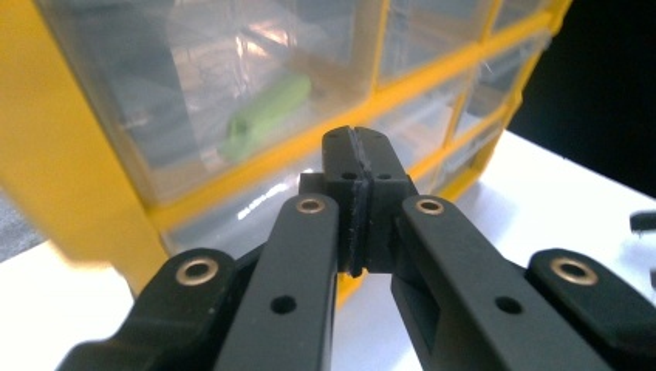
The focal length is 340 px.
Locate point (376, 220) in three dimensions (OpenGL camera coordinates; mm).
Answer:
(14, -10, -95)

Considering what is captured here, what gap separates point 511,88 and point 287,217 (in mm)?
359

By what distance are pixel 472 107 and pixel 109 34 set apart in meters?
0.29

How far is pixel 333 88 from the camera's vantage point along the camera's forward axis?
0.15 meters

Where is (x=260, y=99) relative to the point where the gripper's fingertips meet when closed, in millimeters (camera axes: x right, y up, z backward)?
(-30, 28, -19)

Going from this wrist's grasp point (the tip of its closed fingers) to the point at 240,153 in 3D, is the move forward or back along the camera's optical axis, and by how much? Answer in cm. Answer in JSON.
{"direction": "forward", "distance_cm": 2.7}

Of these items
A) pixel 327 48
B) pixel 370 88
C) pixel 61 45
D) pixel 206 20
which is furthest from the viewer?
pixel 370 88

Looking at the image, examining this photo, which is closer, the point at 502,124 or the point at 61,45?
the point at 61,45

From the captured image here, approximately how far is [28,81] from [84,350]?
59 millimetres

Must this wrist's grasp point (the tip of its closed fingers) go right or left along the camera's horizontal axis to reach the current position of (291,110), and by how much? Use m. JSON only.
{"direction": "left", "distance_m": 0.020}

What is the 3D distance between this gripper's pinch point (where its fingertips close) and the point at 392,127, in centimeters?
11.5

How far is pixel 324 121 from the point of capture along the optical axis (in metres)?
0.16

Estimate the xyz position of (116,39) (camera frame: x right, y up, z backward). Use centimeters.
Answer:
(-5.2, 3.6, -8.3)

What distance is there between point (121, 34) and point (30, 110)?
0.03 meters

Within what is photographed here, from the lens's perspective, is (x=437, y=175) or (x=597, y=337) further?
(x=437, y=175)

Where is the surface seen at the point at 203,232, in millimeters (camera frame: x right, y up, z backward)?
(-52, -20, -140)

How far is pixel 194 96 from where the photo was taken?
10.6 cm

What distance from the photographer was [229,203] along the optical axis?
0.464ft

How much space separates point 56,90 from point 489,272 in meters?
0.10

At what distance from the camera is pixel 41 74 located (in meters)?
0.07

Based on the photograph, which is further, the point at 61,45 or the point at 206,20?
the point at 206,20

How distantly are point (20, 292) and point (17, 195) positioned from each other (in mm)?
338

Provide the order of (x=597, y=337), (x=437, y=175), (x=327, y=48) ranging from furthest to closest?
1. (x=437, y=175)
2. (x=327, y=48)
3. (x=597, y=337)

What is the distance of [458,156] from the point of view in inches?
13.14

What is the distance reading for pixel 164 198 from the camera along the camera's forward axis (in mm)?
118

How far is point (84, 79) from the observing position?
0.08m

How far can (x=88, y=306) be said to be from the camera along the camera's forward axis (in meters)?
0.31
